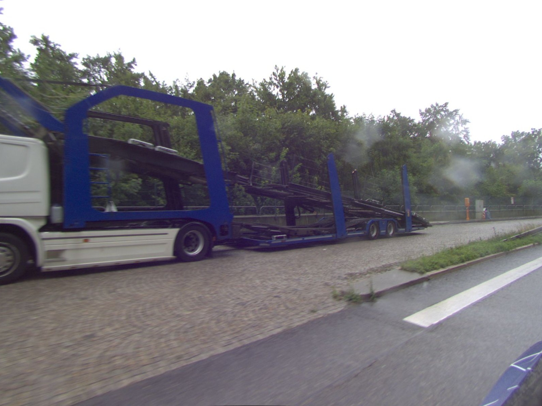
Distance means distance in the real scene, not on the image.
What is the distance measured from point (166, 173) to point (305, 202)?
6355 millimetres

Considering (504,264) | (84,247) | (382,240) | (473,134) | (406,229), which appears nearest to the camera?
(84,247)

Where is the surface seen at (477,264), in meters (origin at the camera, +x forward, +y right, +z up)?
(8.11, 4.78, -1.37)

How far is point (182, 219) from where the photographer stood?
823 cm

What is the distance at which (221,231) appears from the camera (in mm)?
8834

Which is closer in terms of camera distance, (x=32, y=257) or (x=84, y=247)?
(x=32, y=257)

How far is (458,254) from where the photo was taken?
8.09 meters

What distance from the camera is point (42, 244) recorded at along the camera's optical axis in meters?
6.05

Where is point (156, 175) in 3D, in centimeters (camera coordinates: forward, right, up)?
(999, -348, 81)

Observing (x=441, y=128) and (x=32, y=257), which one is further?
(x=441, y=128)

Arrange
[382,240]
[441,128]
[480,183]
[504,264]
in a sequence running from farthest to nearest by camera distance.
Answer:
[441,128] > [480,183] > [382,240] > [504,264]

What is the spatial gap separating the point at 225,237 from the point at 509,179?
46.5 meters

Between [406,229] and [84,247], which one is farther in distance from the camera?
[406,229]

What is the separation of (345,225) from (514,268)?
543 cm

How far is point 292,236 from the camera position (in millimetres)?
10569

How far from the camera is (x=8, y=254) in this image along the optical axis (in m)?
5.67

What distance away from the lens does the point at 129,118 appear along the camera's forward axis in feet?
31.2

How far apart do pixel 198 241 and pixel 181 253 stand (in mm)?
675

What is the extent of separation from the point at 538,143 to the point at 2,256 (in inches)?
3233

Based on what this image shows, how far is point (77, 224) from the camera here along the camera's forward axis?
6.43 metres

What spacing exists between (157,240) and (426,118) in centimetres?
4940

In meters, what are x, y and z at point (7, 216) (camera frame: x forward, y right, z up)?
(5.73, -4.69, -0.22)

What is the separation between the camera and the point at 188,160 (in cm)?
826
